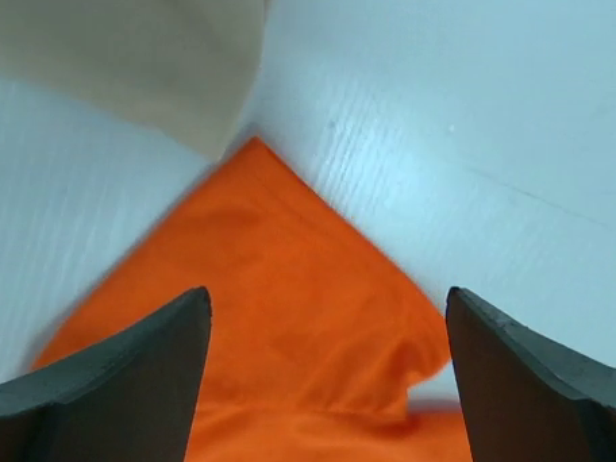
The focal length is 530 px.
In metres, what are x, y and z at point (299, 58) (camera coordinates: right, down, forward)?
(-0.003, -0.066, 0.205)

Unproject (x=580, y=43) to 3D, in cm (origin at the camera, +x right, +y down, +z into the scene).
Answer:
(11.8, -8.1, 22.4)

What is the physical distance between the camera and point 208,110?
187 millimetres

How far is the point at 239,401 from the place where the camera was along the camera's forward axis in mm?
257

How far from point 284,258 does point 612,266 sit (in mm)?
179

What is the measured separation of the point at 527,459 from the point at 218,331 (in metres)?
0.172

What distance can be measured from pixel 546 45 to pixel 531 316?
0.454 ft

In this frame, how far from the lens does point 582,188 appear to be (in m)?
0.253

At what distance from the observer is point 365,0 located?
0.202 metres

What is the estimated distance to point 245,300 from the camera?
23.8cm

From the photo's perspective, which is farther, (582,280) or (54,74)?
(582,280)

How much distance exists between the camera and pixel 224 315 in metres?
0.239

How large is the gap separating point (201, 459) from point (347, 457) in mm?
78

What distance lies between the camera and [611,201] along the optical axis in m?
0.259

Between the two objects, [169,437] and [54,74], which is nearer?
[169,437]

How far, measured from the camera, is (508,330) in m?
0.106

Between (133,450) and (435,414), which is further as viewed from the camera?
(435,414)

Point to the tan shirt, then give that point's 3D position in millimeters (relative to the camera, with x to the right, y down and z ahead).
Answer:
(154, 20), at (-50, -68, 175)
